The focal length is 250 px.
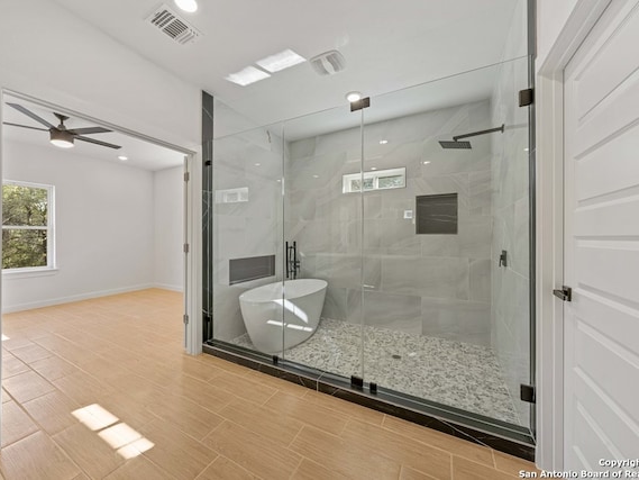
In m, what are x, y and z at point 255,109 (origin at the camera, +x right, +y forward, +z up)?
(-0.76, 2.98, 1.55)

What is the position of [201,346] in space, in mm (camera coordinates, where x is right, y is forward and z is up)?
(-1195, 2528, -1075)

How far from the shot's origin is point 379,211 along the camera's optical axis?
3.02m

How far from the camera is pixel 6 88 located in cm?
138

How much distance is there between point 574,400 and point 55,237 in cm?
653

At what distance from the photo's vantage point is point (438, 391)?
187cm

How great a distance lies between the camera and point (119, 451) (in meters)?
1.34

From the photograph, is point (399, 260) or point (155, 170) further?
point (155, 170)

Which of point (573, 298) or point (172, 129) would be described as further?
point (172, 129)

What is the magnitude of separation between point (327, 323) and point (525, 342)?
6.69ft

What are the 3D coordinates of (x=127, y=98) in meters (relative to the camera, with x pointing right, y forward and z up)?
(-1.53, 1.98, 1.13)

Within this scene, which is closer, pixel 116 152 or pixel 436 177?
pixel 436 177

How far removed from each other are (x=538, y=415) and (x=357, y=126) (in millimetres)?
2772

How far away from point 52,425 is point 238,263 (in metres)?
1.80

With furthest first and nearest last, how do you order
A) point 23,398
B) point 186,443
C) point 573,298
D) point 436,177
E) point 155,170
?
point 155,170 > point 436,177 > point 23,398 > point 186,443 > point 573,298

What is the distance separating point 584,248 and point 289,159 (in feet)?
9.26

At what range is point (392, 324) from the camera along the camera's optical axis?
293 centimetres

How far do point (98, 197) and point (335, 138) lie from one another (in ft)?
15.6

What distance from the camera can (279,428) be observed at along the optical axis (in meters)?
1.52

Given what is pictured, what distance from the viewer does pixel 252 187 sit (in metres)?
3.06

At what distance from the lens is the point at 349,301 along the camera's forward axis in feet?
10.5

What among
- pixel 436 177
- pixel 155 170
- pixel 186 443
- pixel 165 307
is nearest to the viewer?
pixel 186 443

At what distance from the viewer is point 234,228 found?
293 centimetres
